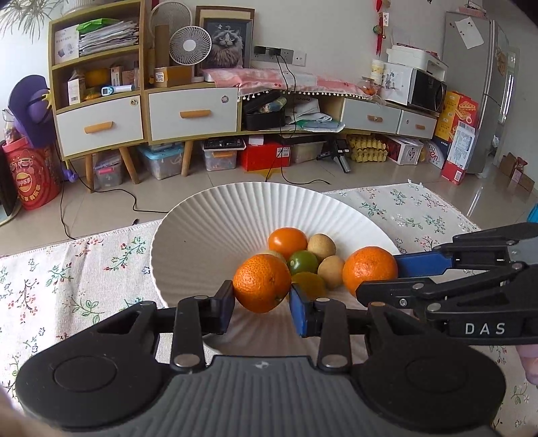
To fit around the orange tomato at (x=286, y=240), the fingers should spread 0.031 m.
In this image, the depth of the white ribbed bowl at (x=223, y=225) is roughly 0.228 m.
